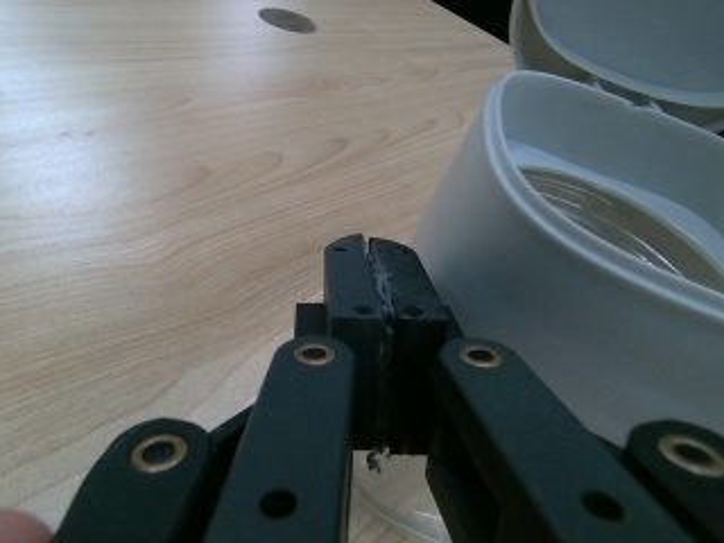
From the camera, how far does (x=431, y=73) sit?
40.8 cm

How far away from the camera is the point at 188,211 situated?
0.665 ft

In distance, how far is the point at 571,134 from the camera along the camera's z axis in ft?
0.428

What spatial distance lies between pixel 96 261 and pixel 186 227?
0.038m

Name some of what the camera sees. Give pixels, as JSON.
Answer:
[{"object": "collar", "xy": [562, 295]}]

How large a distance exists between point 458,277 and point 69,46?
286 millimetres

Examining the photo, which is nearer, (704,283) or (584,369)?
(584,369)

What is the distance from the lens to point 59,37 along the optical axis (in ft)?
0.891

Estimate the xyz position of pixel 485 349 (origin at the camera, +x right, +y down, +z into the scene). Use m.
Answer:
(0.018, 0.012, 0.074)

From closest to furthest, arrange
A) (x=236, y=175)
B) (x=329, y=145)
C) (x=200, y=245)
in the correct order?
(x=200, y=245) → (x=236, y=175) → (x=329, y=145)

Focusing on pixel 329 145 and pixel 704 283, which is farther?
pixel 329 145

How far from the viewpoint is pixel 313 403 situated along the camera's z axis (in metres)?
0.062

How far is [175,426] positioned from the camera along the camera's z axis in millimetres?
60

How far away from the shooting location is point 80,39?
0.277 m

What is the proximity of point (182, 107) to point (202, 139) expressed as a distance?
0.031 metres

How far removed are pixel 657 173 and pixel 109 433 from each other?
16.2cm

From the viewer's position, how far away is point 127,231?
0.602 ft

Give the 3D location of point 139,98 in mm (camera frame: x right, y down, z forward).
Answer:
(-119, -93, 252)
